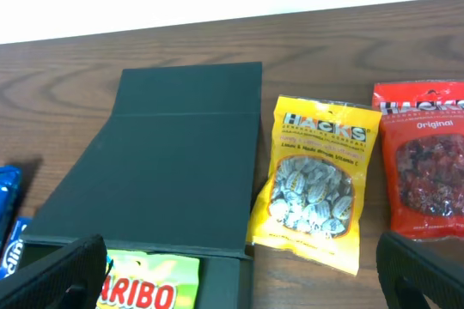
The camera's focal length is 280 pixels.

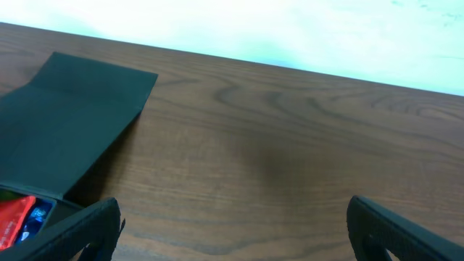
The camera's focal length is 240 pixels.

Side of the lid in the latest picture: left.
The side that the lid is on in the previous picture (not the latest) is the left.
